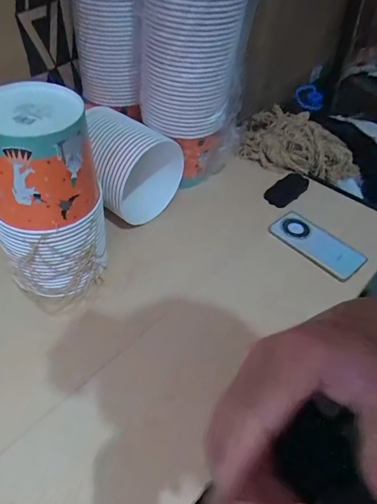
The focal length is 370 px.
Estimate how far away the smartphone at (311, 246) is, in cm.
68.3
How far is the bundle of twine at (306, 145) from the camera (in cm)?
87.4
